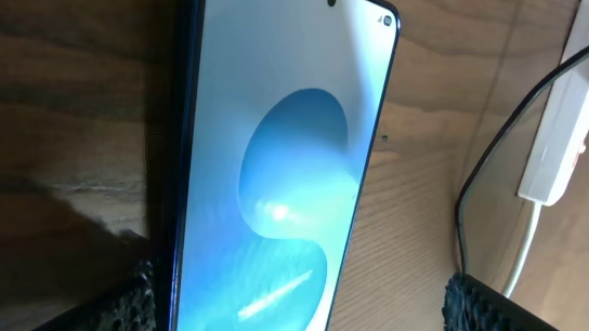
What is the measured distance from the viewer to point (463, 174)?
0.215 m

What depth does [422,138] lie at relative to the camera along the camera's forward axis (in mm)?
168

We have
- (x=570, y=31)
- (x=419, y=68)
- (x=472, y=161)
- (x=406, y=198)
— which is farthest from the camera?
(x=570, y=31)

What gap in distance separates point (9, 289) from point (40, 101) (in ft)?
0.135

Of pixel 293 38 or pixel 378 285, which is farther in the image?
pixel 378 285

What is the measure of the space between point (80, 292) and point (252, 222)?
1.74 inches

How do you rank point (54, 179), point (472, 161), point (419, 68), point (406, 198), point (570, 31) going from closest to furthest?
point (54, 179), point (419, 68), point (406, 198), point (472, 161), point (570, 31)

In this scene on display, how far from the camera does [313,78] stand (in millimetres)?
95

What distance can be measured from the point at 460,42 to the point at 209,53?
5.29 inches

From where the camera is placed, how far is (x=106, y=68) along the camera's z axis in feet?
0.242

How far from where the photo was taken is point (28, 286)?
0.254 feet

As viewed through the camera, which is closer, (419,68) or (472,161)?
(419,68)

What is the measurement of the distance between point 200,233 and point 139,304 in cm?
2.5

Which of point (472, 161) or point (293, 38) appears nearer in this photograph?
point (293, 38)

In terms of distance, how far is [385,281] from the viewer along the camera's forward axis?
0.192 meters

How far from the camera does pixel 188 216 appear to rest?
0.083m

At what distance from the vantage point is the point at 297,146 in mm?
99

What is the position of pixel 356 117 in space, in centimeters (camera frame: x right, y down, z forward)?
(2.0, -1.5, 11.3)

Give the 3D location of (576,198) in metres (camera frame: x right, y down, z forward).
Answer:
(0.476, 0.056, 0.575)

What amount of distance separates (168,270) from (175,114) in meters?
0.038

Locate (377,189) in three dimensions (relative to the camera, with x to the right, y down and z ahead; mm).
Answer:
(37, 11, 156)

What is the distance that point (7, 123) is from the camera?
0.066 meters

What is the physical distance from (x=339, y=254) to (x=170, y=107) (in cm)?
8.2
